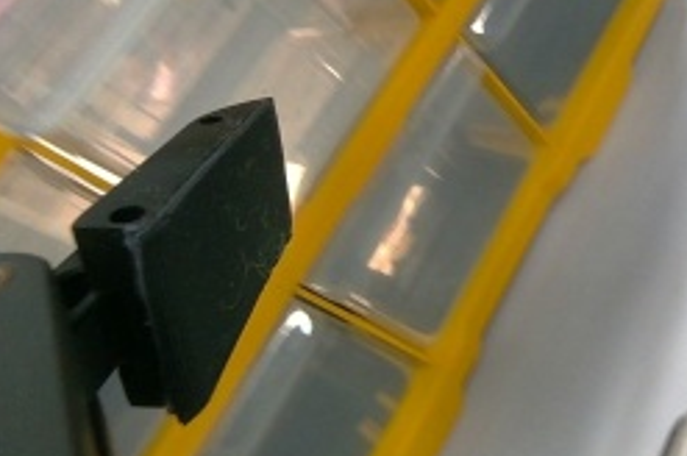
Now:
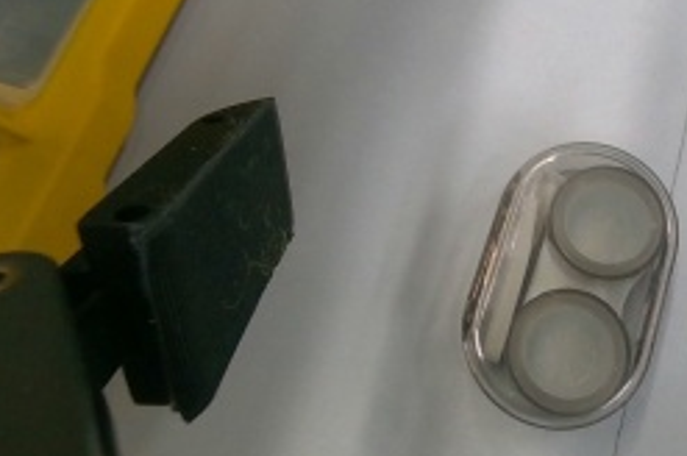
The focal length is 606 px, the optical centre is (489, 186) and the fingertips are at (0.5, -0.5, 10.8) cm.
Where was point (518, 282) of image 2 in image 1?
out of view
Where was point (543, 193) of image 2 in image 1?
out of view
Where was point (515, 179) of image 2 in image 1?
[678, 425]
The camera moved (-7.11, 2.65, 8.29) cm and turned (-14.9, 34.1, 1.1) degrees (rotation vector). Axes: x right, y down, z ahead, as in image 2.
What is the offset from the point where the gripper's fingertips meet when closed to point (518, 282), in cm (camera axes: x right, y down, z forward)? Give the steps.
In image 1: out of view, so can't triangulate
Estimated depth ~ 13.2 cm
Right of the camera = (x - centre x) * depth / focal length = (518 - 489) * 13.2 / 606 = 0.6 cm
Down from the camera = (y - centre y) * depth / focal length = (282 - 186) * 13.2 / 606 = 2.1 cm
Offset = (right, down, depth) - fingertips = (0.6, 2.1, 13.2) - (0.5, -0.5, 10.8) = (0.1, 2.6, 2.4) cm
Would the fingertips close on that exact spot? no
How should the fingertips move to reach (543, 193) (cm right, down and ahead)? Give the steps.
In image 1: out of view, so can't triangulate
Estimated depth ~ 13.8 cm
Right of the camera = (x - centre x) * depth / focal length = (543 - 489) * 13.8 / 606 = 1.2 cm
Down from the camera = (y - centre y) * depth / focal length = (193 - 186) * 13.8 / 606 = 0.2 cm
Offset = (right, down, depth) - fingertips = (1.2, 0.2, 13.8) - (0.5, -0.5, 10.8) = (0.7, 0.7, 3.0) cm
Would the fingertips close on that exact spot? no
